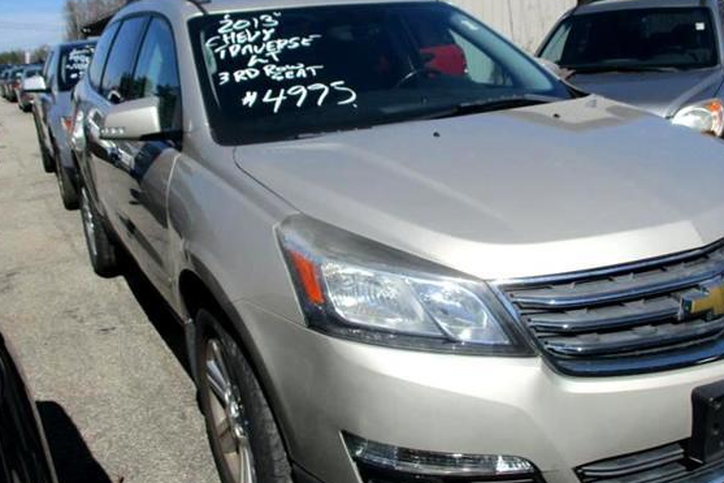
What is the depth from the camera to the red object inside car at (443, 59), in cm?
338.5
